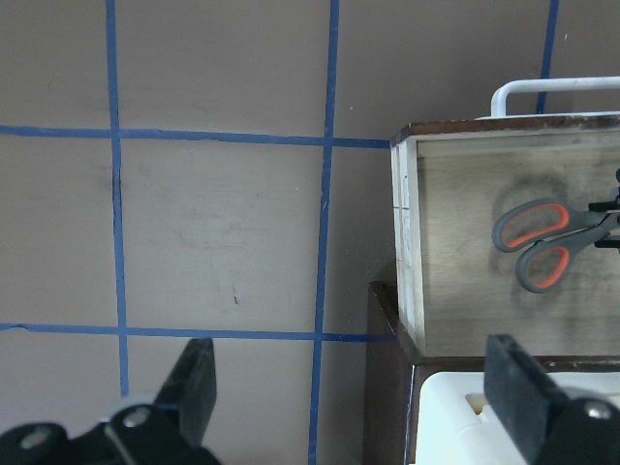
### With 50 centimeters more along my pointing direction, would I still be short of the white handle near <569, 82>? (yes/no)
no

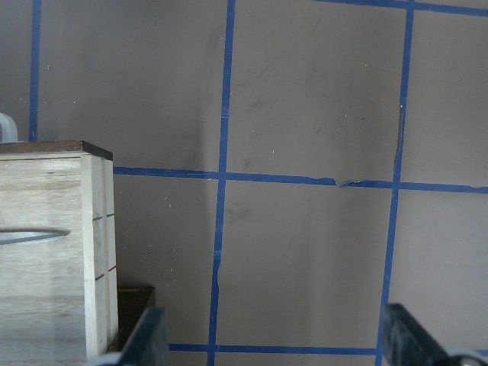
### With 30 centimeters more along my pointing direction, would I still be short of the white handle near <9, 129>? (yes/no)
no

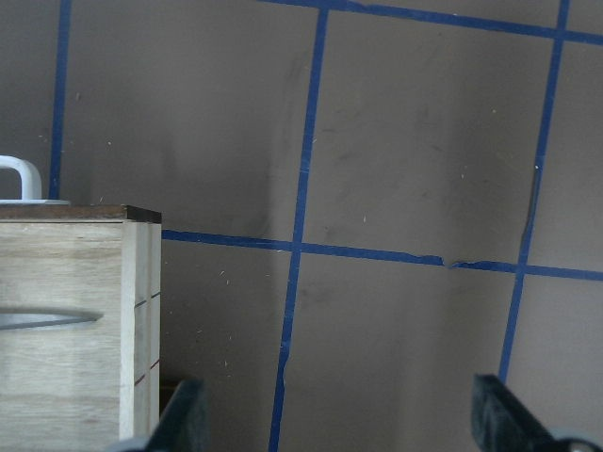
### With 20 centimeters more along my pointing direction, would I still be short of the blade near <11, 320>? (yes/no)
no

